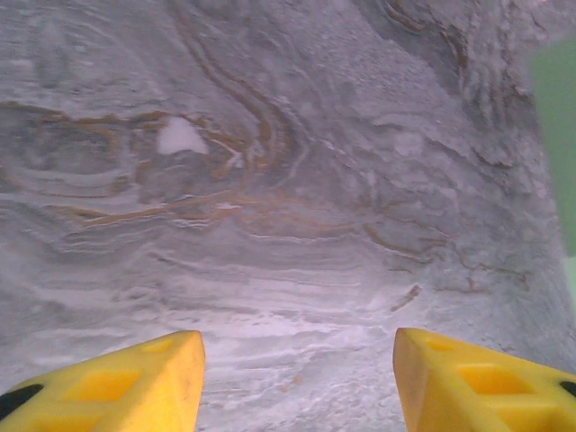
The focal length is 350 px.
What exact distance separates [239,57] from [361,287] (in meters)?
0.14

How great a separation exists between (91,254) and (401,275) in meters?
0.16

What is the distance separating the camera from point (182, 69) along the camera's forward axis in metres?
0.17

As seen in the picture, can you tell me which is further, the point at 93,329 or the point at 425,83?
the point at 425,83

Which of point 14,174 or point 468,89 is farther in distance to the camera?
point 468,89

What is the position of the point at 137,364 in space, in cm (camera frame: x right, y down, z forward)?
(-3.2, 3.0, 7.2)

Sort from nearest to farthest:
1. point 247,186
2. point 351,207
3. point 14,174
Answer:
point 14,174 < point 247,186 < point 351,207

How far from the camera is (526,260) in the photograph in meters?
0.25

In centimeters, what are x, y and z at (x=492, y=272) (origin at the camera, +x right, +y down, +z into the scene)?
(13.3, 3.7, 23.3)

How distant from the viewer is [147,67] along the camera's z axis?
0.521 ft

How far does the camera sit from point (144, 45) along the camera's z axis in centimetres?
15.9

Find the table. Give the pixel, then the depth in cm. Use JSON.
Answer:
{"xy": [270, 181], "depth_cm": 17.7}

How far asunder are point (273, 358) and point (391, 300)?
2.95 inches

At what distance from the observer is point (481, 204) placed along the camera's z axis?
0.769 feet

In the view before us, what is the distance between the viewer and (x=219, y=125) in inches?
6.67

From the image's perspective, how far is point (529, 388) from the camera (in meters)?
0.06

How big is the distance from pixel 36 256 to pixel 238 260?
8.0cm

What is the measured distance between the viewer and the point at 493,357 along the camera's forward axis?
0.07 m
